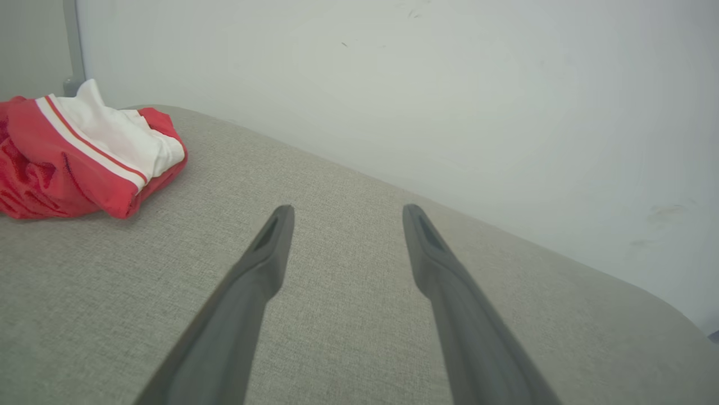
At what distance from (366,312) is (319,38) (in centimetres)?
51.9

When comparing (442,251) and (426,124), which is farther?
(426,124)

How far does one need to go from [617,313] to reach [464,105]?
434mm

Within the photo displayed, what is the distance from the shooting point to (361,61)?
0.552 meters

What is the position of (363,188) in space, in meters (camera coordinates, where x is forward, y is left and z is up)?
(0.421, -0.009, 0.008)

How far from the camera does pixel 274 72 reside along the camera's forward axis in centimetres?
58.7

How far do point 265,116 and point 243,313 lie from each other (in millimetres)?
639

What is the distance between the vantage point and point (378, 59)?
546 mm

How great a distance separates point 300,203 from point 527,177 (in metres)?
0.547

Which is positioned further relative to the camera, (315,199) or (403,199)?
(403,199)

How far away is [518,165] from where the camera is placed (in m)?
0.612

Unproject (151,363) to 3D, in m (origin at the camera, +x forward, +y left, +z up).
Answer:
(0.166, 0.130, -0.107)

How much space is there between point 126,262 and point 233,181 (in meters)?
0.140

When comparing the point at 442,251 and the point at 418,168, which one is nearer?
the point at 442,251

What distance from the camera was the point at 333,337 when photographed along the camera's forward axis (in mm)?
215

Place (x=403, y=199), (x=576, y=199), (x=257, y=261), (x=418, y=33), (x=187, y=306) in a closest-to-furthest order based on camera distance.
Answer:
(x=257, y=261) → (x=187, y=306) → (x=403, y=199) → (x=418, y=33) → (x=576, y=199)

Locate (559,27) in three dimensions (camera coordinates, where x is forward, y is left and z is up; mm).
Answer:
(476, -365, 300)

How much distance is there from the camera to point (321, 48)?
55.1cm

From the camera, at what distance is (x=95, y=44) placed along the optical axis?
0.613 m

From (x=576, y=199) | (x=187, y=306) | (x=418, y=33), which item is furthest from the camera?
(x=576, y=199)

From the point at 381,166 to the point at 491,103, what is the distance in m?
0.269

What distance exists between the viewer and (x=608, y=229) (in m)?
0.656

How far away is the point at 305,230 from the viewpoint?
0.976 ft
